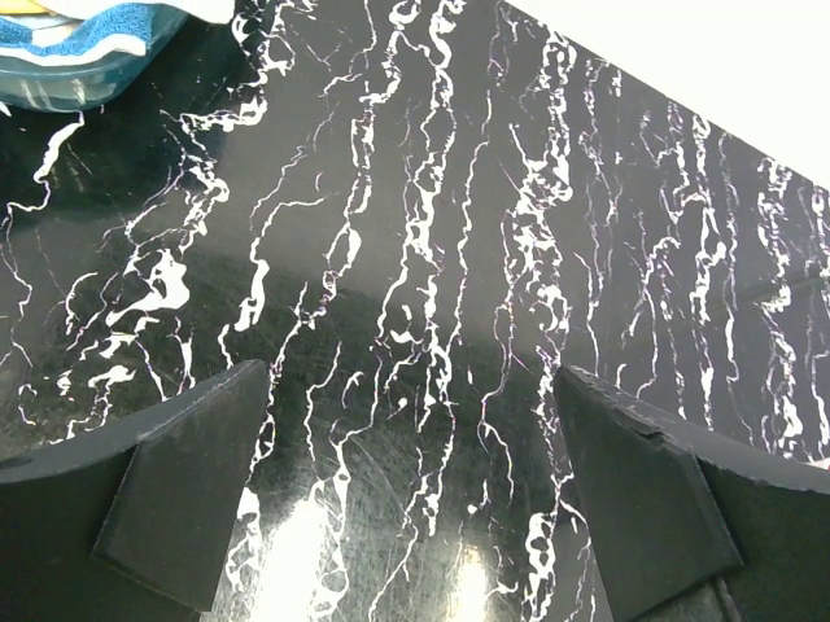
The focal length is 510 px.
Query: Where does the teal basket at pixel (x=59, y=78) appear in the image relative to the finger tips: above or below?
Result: Above.
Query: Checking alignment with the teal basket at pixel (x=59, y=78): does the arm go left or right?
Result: Left.
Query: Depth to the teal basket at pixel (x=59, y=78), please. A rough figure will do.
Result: Around 0.26 m.
